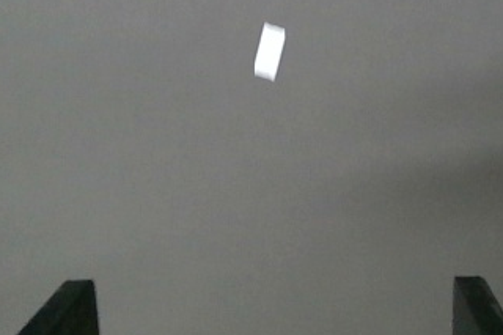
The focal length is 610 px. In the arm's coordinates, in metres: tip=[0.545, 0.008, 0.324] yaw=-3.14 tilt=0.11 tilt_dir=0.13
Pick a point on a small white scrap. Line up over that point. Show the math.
Small white scrap: pixel (274, 35)
Where the gripper would land: (341, 82)
Error right in the picture ≈ -0.052 m
Error up in the picture ≈ 0.035 m
Picture right, in the arm's axes = (cos(yaw), sin(yaw)) = (cos(-3.14), sin(-3.14)) = (-1.000, -0.002)
Picture up, in the arm's axes = (-sin(yaw), cos(yaw)) = (0.002, -1.000)
Move = error right * picture right + error up * picture up = -0.052 * (-1.000, -0.002) + 0.035 * (0.002, -1.000) = (0.052, -0.035) m
Goal = tip + move = (0.545, 0.008) + (0.052, -0.035) = (0.597, -0.027) m
Distance to move = sqrt(0.052^2 + (-0.035)^2) = 0.063 m
Already lined up (within 0.02 m)? 0.063 >= 0.02, so no
